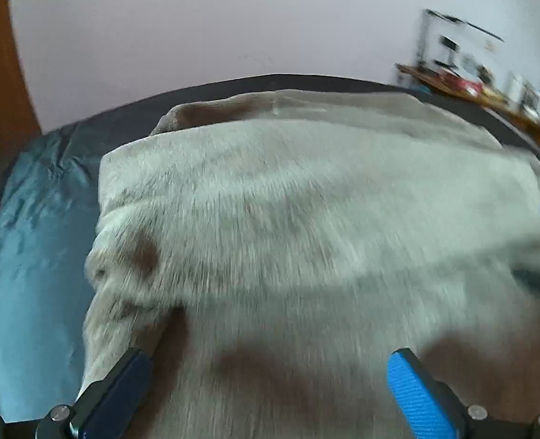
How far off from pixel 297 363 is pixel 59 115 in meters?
1.972

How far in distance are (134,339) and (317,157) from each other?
149mm

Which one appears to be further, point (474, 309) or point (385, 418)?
point (474, 309)

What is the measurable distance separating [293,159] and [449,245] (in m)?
0.110

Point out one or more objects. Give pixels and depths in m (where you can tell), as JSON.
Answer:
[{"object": "fluffy grey-beige towel", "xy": [298, 238]}, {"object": "teal-blue cover", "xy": [20, 276], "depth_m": 0.170}]

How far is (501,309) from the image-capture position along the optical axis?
12.9cm

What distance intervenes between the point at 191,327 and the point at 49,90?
192.0cm

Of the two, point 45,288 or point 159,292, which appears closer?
point 159,292

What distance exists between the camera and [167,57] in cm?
136.7

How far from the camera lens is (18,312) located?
0.478 ft

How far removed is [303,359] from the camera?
11.4 centimetres

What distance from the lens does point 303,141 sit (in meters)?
0.200

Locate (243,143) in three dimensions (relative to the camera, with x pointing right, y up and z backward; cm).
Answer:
(-1.8, 5.3, -19.6)

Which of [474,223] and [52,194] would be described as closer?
[474,223]

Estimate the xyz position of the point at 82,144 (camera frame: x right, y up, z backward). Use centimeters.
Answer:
(-26.0, 11.9, -34.2)

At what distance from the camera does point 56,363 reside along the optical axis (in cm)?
12.2

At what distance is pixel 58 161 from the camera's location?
31.1cm

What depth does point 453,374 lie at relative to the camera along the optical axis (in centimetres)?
10.4
